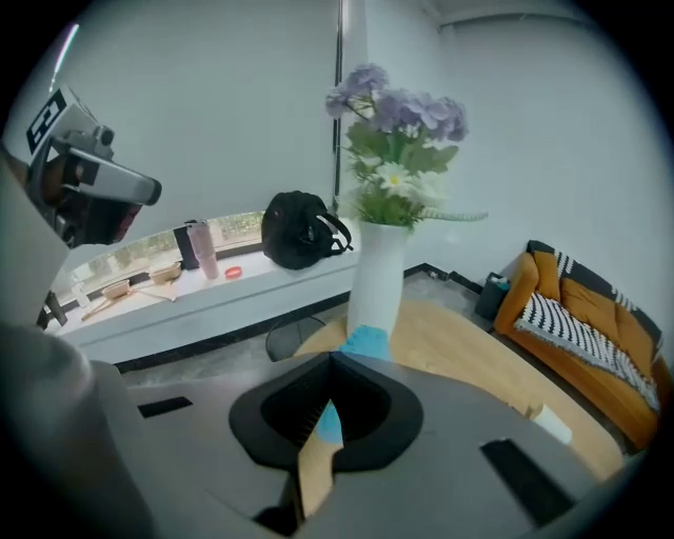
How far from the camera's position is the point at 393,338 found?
1.032ft

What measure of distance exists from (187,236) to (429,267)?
1901 mm

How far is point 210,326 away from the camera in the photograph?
0.647 meters

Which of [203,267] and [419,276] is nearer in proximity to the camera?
[203,267]

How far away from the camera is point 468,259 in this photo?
1.199 metres

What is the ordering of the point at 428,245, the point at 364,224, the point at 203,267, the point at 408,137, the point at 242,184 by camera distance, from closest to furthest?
the point at 408,137 < the point at 364,224 < the point at 203,267 < the point at 242,184 < the point at 428,245

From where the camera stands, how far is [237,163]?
2.007 ft

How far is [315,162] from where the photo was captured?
0.811m

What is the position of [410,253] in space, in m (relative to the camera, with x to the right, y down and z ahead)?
(0.657, -0.172, 1.276)

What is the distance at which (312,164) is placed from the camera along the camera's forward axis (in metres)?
0.808

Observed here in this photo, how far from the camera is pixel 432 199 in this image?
140mm

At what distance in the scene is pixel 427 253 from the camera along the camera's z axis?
143.9 centimetres

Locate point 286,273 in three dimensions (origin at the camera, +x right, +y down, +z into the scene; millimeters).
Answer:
(-224, 0, 750)

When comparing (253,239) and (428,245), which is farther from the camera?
(428,245)

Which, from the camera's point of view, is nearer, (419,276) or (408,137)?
(408,137)

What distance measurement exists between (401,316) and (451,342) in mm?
132

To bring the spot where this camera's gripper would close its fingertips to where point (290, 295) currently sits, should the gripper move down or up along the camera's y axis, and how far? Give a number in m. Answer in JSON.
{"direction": "down", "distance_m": 0.065}

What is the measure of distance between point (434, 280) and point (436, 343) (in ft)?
4.405

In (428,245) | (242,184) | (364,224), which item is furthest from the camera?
(428,245)

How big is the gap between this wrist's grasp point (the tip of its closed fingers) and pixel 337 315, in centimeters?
91.8

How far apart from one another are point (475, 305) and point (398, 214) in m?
1.447

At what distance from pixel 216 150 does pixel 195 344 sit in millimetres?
971

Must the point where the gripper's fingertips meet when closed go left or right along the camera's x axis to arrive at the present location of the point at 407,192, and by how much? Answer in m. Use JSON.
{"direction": "right", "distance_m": 0.083}

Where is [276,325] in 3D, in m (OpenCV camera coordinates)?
(-0.331, 0.306, 0.872)

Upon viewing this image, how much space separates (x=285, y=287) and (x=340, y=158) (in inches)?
32.78

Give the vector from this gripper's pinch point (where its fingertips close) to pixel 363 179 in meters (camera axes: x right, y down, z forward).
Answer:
(0.041, -0.159, 0.056)

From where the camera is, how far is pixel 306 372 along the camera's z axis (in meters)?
0.080
